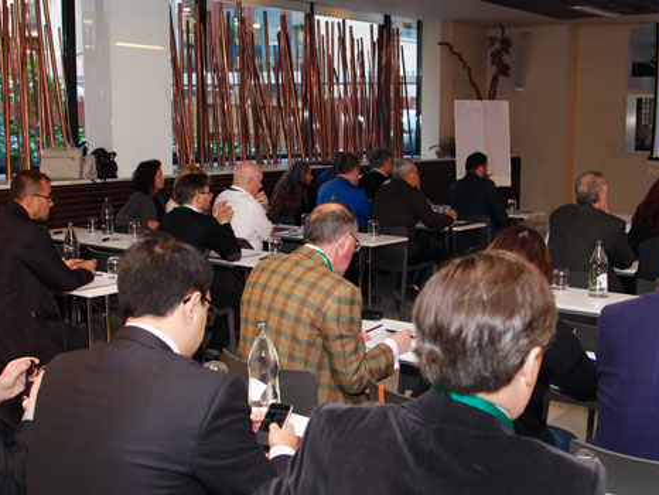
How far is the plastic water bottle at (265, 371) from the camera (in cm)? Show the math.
Opposite edges: (260, 321), (265, 410)
Physical size: about 30.3 cm
Size in pixels = sqrt((265 - 260)^2 + (410 - 321)^2) = 89 px
Focal length: about 880 px
Distance = focal length * physical size / size in pixels = 880 * 30.3 / 89 = 299.6 cm
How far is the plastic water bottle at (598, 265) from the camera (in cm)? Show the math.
Opposite edges: (599, 240), (598, 297)
Physical size: about 30.8 cm
Size in pixels = sqrt((599 - 598)^2 + (297 - 240)^2) = 57 px
Distance = focal length * physical size / size in pixels = 880 * 30.8 / 57 = 475.5 cm
